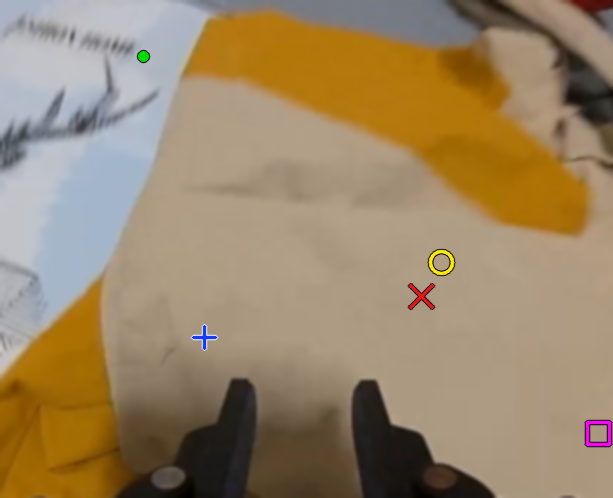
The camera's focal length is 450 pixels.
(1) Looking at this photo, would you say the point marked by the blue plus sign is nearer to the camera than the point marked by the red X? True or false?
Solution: True.
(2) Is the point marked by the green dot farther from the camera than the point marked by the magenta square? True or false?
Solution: True.
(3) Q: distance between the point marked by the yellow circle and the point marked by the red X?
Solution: Approx. 2.3 cm.
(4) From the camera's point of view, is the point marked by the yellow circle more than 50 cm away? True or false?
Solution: False.
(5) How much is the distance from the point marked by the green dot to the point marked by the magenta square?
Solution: Approx. 37.1 cm.
